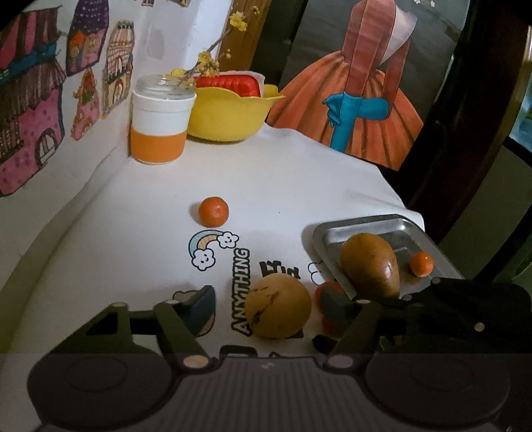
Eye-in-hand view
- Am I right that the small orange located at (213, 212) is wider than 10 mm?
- Yes
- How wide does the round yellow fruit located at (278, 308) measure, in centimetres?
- Looks like 4.6 cm.
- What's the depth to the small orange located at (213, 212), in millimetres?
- About 227 mm.
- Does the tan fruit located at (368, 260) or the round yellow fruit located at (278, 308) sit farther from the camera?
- That would be the tan fruit.
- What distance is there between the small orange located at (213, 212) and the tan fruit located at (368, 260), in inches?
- About 5.8 in.
